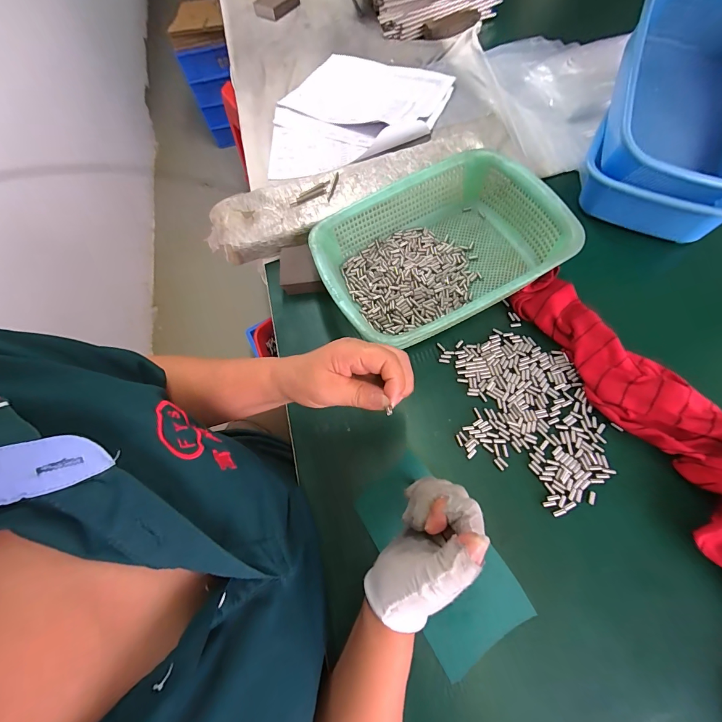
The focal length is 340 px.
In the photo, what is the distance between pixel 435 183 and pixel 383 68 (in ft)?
1.43

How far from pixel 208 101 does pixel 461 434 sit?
1970mm

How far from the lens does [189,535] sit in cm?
18.6

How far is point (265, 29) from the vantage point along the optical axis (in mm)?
841

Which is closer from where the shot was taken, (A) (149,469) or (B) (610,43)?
(A) (149,469)

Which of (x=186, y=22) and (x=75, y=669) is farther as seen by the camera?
(x=186, y=22)

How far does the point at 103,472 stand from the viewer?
0.17 meters

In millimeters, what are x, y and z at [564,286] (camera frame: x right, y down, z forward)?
(263, -97, 442)

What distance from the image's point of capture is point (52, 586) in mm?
148

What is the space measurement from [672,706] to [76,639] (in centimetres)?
44.5

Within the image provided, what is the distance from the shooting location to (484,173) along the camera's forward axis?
48.3 cm

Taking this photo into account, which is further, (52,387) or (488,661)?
(488,661)

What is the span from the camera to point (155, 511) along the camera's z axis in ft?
0.59

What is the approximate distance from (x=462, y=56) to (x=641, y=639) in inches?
38.64

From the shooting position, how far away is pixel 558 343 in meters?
0.43

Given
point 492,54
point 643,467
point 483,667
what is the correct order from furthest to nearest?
point 492,54 > point 643,467 > point 483,667

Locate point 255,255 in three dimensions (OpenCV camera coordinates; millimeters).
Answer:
(-161, -160, 522)

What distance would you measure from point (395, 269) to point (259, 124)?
456 millimetres

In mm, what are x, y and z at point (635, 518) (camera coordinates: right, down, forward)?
(274, 157, 342)

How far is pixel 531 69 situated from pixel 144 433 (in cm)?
85.9

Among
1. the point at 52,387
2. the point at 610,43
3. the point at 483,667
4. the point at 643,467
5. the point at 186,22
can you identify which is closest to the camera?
the point at 52,387

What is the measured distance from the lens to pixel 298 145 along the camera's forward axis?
64.8cm

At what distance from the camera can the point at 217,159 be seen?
1787mm
